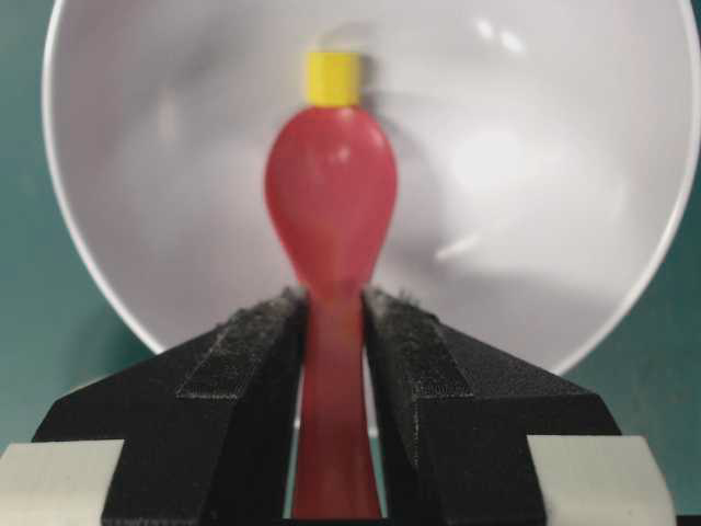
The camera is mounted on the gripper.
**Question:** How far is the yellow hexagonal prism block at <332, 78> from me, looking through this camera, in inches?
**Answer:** 8.0

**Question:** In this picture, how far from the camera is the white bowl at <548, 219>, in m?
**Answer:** 0.209

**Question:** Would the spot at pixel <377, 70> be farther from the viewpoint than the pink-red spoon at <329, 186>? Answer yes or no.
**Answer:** Yes

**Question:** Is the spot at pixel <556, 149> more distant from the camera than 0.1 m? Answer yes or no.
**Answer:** Yes

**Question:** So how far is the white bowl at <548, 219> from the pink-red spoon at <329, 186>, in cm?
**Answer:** 6.8

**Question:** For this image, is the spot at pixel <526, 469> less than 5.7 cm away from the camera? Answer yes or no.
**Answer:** No

